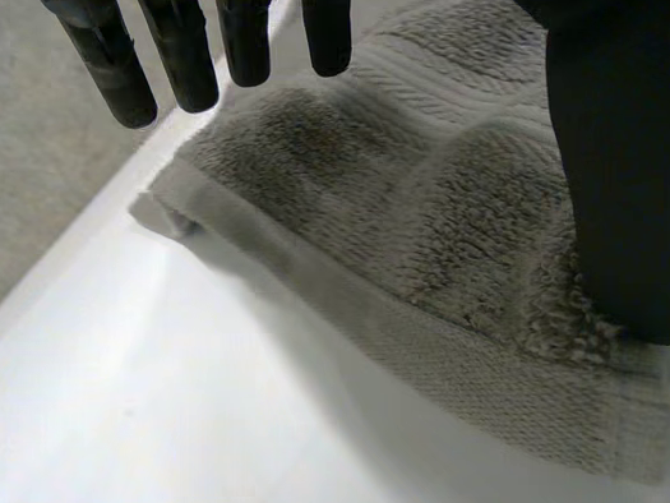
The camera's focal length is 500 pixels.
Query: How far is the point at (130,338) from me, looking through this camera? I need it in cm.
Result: Around 25.3 cm.
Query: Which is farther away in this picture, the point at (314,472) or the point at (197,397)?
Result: The point at (197,397), it's more distant.
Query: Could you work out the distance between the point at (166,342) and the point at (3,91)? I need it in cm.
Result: Straight line: 45.8 cm.
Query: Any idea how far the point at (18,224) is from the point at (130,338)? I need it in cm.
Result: About 41.1 cm apart.
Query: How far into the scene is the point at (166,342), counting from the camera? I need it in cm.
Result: 22.6 cm from the camera.
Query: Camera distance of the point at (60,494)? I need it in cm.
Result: Its depth is about 20.8 cm.
